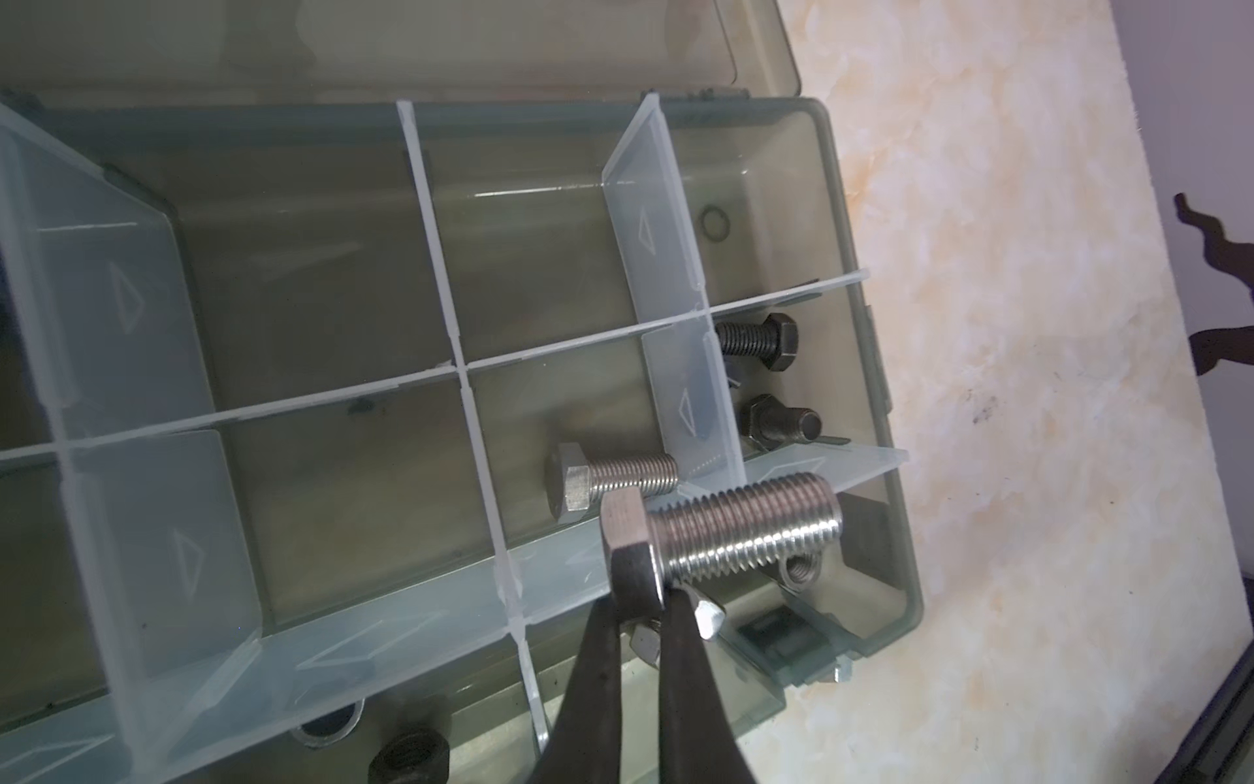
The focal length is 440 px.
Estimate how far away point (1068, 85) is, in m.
0.322
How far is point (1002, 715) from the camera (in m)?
0.262
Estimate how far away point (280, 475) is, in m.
0.139
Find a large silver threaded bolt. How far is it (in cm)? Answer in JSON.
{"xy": [768, 521], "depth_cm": 9.1}
